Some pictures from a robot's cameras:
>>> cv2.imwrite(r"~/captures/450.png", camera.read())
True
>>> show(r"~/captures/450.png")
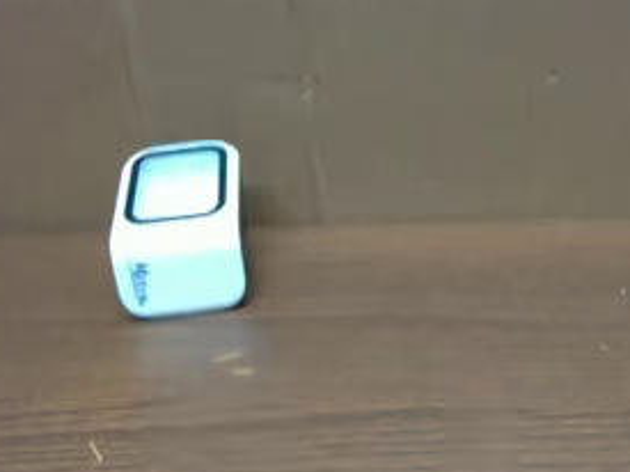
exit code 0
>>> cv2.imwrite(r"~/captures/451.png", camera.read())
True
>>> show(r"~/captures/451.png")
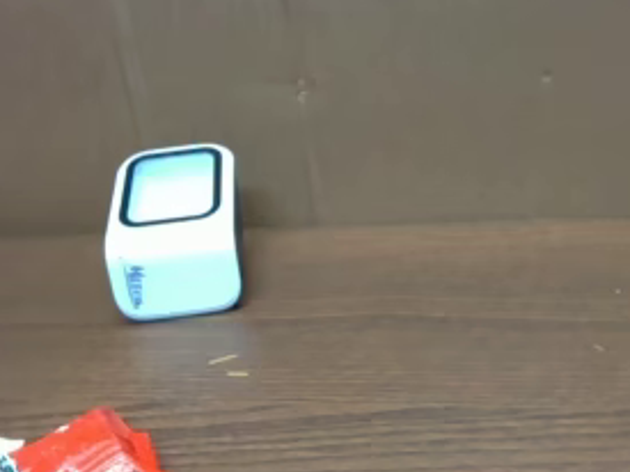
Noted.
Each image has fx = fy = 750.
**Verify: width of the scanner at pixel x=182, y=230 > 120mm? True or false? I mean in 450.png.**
false

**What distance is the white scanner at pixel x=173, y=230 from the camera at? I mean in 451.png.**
~514mm

